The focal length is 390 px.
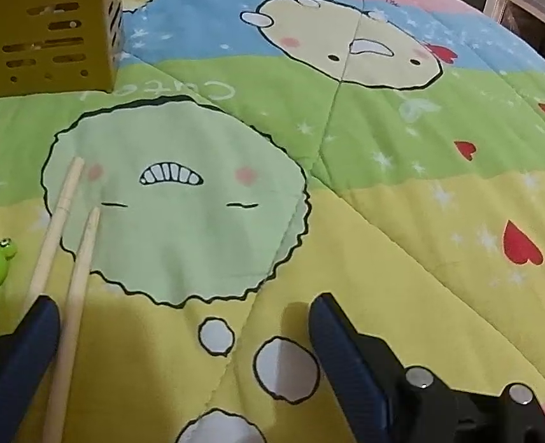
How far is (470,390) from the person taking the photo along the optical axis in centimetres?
12.1

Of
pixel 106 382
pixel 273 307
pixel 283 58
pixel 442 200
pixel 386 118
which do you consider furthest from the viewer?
pixel 283 58

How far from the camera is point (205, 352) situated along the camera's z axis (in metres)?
0.119

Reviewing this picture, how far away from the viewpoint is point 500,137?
0.215 meters

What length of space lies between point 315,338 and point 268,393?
0.071 feet

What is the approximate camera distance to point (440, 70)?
0.260 m

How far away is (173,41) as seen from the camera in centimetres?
24.0

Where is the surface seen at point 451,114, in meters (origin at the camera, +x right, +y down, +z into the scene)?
(0.116, -0.063, 0.222)

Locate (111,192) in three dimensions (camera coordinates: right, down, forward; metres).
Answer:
(-0.065, -0.011, 0.149)

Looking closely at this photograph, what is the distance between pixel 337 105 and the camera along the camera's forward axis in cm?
21.1

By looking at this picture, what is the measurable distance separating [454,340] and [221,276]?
3.60 inches

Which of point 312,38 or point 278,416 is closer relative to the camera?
point 278,416

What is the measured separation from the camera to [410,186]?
0.178m

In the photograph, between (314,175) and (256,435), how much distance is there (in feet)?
0.364

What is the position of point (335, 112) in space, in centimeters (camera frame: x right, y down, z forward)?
(3.6, -5.8, 20.7)

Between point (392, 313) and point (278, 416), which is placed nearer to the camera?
point (278, 416)

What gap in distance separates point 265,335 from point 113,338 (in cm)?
4.9

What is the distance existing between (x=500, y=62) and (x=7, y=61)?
38.8 centimetres

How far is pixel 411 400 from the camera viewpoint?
0.077m

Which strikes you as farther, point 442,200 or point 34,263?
point 442,200

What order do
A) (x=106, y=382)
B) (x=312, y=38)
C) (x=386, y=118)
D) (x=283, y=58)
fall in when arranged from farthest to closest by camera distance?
(x=312, y=38)
(x=283, y=58)
(x=386, y=118)
(x=106, y=382)

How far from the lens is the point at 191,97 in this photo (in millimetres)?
198

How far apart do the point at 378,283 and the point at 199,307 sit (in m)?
0.067
